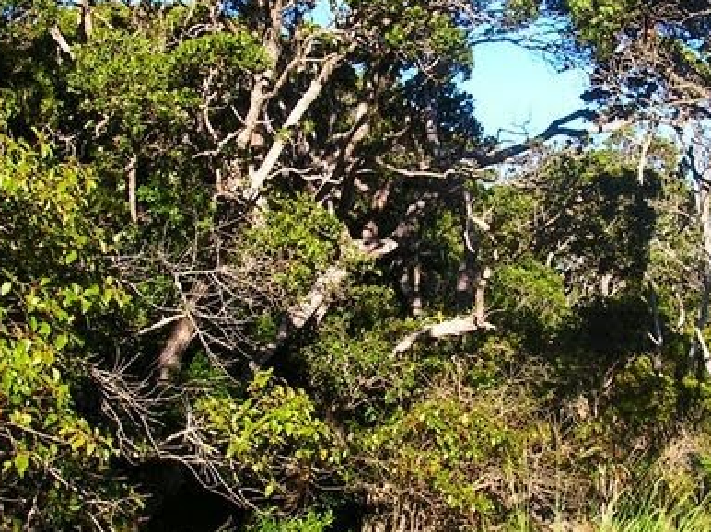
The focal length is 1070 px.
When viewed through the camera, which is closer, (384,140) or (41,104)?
(41,104)

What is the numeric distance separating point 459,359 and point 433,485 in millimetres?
1446

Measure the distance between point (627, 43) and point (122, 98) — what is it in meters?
5.65

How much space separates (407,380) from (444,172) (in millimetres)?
2567

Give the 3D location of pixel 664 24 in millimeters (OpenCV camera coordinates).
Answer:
(3337, -2609, 11198)

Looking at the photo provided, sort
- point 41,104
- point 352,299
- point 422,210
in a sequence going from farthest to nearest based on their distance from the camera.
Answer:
1. point 422,210
2. point 352,299
3. point 41,104

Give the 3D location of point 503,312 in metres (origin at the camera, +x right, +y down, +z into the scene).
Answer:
(1.78, 0.55, 12.70)

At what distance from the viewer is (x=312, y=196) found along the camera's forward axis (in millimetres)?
10518

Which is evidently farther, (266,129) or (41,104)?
(266,129)

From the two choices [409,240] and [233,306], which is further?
[409,240]

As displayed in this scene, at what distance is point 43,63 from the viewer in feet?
27.0

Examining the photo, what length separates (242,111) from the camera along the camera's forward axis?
11.0 m

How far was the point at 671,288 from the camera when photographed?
18.8 metres

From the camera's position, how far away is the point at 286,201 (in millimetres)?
9629

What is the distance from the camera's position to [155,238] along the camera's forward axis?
27.5 feet

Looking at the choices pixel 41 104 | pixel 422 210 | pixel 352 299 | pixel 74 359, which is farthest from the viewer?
pixel 422 210

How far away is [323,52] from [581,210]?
5415mm

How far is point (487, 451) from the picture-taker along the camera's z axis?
9657mm

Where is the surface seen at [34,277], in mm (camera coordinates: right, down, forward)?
(-1632, 50, 5616)

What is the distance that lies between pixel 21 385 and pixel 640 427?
860 cm

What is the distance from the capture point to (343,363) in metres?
10.2

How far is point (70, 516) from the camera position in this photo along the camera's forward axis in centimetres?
700

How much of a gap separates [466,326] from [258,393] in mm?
3571
